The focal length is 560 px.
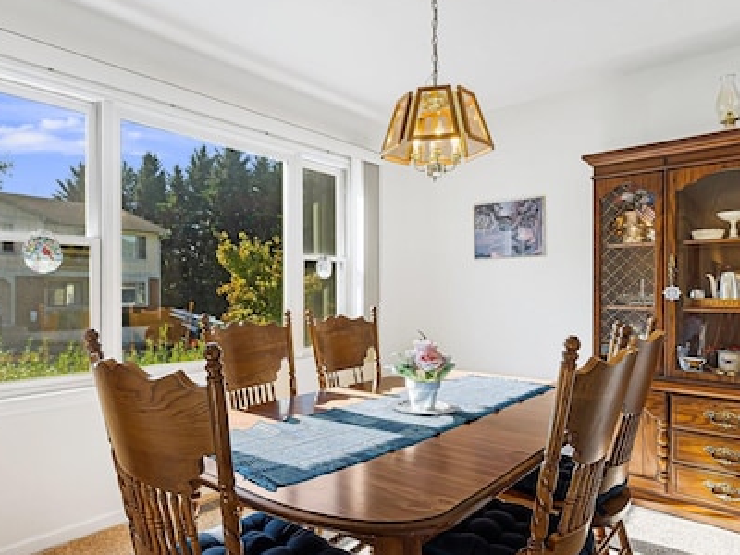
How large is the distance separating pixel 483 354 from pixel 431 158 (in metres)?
2.37

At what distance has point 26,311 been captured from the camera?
251 cm

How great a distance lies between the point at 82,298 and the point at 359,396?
150 cm

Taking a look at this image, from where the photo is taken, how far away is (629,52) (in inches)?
132

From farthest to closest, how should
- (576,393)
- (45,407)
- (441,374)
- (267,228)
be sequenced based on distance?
(267,228), (45,407), (441,374), (576,393)

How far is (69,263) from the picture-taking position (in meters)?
2.65

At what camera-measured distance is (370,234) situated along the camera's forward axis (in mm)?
4426

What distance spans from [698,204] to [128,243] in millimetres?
3105

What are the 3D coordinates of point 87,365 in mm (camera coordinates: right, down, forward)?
(-1460, 456, 2743)

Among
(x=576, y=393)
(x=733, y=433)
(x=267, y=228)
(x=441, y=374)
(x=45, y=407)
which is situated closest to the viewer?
(x=576, y=393)

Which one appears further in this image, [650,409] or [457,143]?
[650,409]

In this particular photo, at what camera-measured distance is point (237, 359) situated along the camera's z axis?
7.75ft

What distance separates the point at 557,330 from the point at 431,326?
1.00 metres

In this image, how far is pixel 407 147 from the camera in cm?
214

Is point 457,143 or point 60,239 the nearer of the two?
point 457,143

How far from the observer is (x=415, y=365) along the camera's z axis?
6.75 ft

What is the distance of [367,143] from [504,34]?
5.39 feet

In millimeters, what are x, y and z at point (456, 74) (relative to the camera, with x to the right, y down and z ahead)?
(530, -1271, 3645)

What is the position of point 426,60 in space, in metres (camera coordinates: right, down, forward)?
(0.32, -1.27, 3.39)

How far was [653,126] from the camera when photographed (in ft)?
11.8

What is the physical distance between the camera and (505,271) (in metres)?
4.15

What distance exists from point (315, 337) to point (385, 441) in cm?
109
